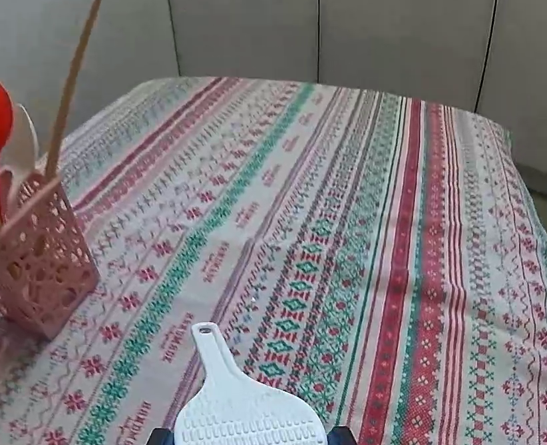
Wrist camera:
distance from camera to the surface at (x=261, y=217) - 14.5 inches
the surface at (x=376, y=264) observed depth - 12.0 inches
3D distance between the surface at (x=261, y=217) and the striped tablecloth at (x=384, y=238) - 4.3 inches
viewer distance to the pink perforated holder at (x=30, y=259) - 9.2 inches
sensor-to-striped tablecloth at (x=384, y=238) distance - 13.5 inches
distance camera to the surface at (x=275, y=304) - 11.1 inches
